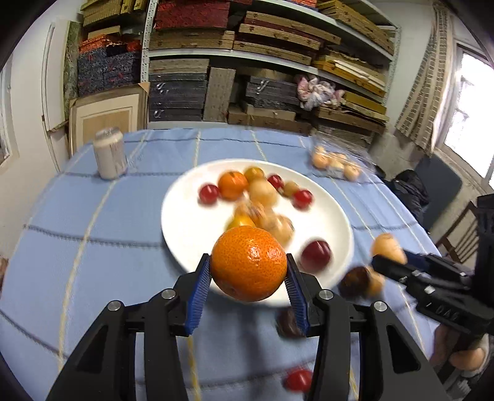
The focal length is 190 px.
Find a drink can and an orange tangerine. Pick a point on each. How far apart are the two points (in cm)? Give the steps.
Drink can: at (110, 157), depth ~ 26.7 cm
Orange tangerine: at (249, 263), depth ~ 9.9 cm
Gap across the image ~ 27.8 cm
Depth gap = 26.7 - 9.9 = 16.8 cm
Straight-line distance = sqrt(gap across the image**2 + depth gap**2) = sqrt(27.8**2 + 16.8**2) = 32.5 cm
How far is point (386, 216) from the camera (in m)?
0.347
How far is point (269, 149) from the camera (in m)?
0.479
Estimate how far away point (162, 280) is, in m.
0.184
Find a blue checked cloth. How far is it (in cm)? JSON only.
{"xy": [93, 262], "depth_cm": 17.2}
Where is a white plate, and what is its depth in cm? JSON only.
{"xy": [182, 228], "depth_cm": 22.2}
